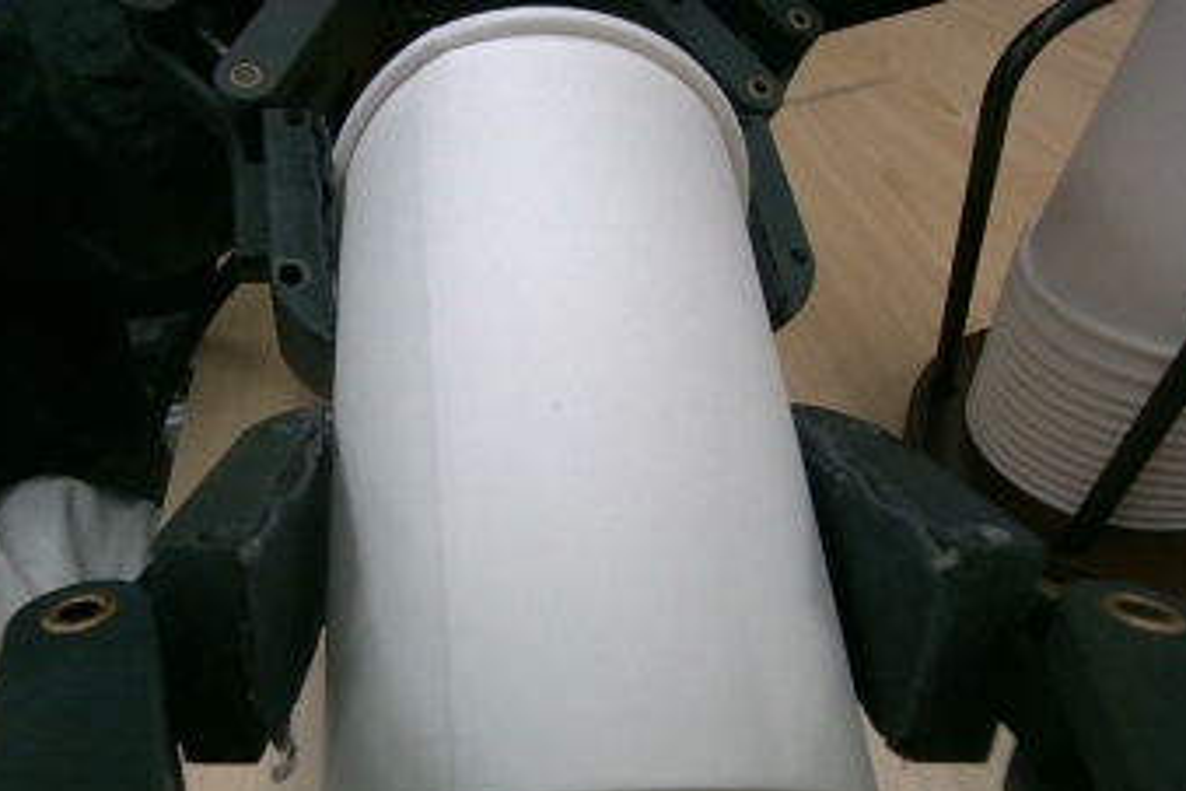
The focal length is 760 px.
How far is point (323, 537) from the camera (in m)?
0.080
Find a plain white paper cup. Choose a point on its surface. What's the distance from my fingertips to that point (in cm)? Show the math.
Where the fingertips would meet: pixel (555, 463), depth ~ 11.2 cm
Plain white paper cup: pixel (593, 684), depth ~ 5.9 cm
Ahead = object depth - fingertip depth = 5.9 - 11.2 = -5.3 cm
Right of the fingertips ~ -0.1 cm
Down from the fingertips ~ 1.4 cm
Distance = sqrt(ahead**2 + right**2 + down**2) = sqrt((-5.3)**2 + (-0.1)**2 + 1.4**2) = 5.5 cm
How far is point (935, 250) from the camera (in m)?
0.319
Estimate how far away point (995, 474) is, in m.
0.230
